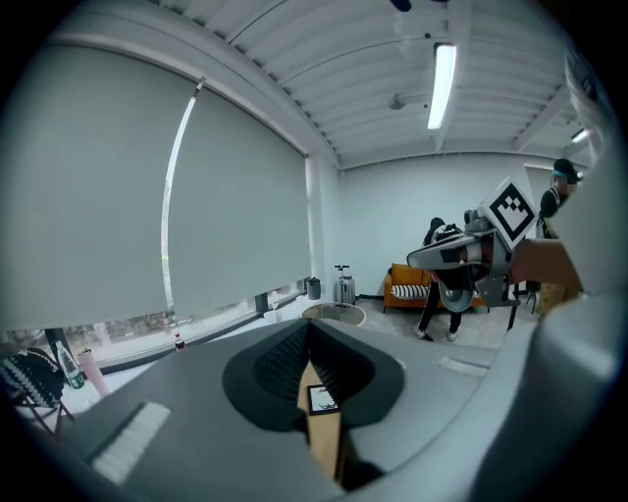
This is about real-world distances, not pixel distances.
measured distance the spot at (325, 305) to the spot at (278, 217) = 1.13 metres
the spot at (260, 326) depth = 1.26 metres
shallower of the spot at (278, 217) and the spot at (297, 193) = the spot at (278, 217)
